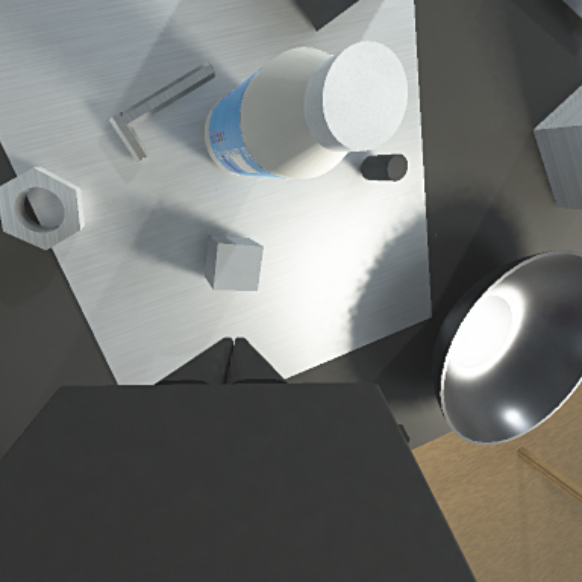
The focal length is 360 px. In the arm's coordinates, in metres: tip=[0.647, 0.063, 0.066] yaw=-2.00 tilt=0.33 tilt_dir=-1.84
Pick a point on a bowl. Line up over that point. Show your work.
Bowl: pixel (519, 344)
Going straight down, the gripper lands at: (189, 270)
Gap right in the image ≈ 0.333 m
Gap up in the image ≈ -0.116 m
Image right, in the arm's axes = (cos(yaw), sin(yaw)) = (cos(-2.00), sin(-2.00)) = (-0.416, -0.909)
Image up, in the arm's axes = (-sin(yaw), cos(yaw)) = (0.909, -0.416)
Move = gap right * image right + gap up * image up = 0.333 * (-0.416, -0.909) + (-0.116) * (0.909, -0.416) = (-0.244, -0.254) m
Target = tip + move = (0.647, 0.063) + (-0.244, -0.254) = (0.403, -0.191) m
Distance to move = sqrt((-0.244)^2 + (-0.254)^2) = 0.352 m
Lined up before the move (within 0.02 m)? 0.352 >= 0.02, so no
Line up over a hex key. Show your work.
Hex key: pixel (155, 105)
Going straight down, the gripper lands at: (189, 270)
Gap right in the image ≈ -0.012 m
Gap up in the image ≈ 0.103 m
Image right, in the arm's axes = (cos(yaw), sin(yaw)) = (cos(-2.00), sin(-2.00)) = (-0.416, -0.909)
Image up, in the arm's axes = (-sin(yaw), cos(yaw)) = (0.909, -0.416)
Move = gap right * image right + gap up * image up = -0.012 * (-0.416, -0.909) + 0.103 * (0.909, -0.416) = (0.099, -0.032) m
Target = tip + move = (0.647, 0.063) + (0.099, -0.032) = (0.746, 0.031) m
Distance to move = sqrt(0.099^2 + (-0.032)^2) = 0.104 m
Lined up before the move (within 0.02 m)? 0.104 >= 0.02, so no
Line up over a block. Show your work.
Block: pixel (232, 262)
Going straight down, the gripper lands at: (189, 270)
Gap right in the image ≈ 0.024 m
Gap up in the image ≈ 0.010 m
Image right, in the arm's axes = (cos(yaw), sin(yaw)) = (cos(-2.00), sin(-2.00)) = (-0.416, -0.909)
Image up, in the arm's axes = (-sin(yaw), cos(yaw)) = (0.909, -0.416)
Move = gap right * image right + gap up * image up = 0.024 * (-0.416, -0.909) + 0.010 * (0.909, -0.416) = (-0.001, -0.026) m
Target = tip + move = (0.647, 0.063) + (-0.001, -0.026) = (0.646, 0.037) m
Distance to move = sqrt((-0.001)^2 + (-0.026)^2) = 0.026 m
Lined up before the move (within 0.02 m)? 0.026 >= 0.02, so no
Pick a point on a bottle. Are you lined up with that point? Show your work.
Bottle: pixel (302, 114)
Going straight down, the gripper lands at: (189, 270)
Gap right in the image ≈ 0.028 m
Gap up in the image ≈ 0.084 m
Image right, in the arm's axes = (cos(yaw), sin(yaw)) = (cos(-2.00), sin(-2.00)) = (-0.416, -0.909)
Image up, in the arm's axes = (-sin(yaw), cos(yaw)) = (0.909, -0.416)
Move = gap right * image right + gap up * image up = 0.028 * (-0.416, -0.909) + 0.084 * (0.909, -0.416) = (0.065, -0.060) m
Target = tip + move = (0.647, 0.063) + (0.065, -0.060) = (0.712, 0.003) m
Distance to move = sqrt(0.065^2 + (-0.060)^2) = 0.088 m
Lined up (within 0.02 m)? 0.088 >= 0.02, so no
